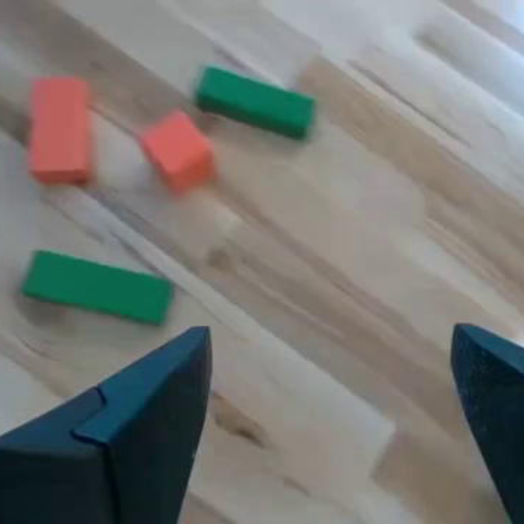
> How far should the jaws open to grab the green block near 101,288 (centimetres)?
Around 2.5 cm
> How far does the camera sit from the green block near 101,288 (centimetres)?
Around 25.6 cm
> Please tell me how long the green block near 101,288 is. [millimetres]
Around 76 mm
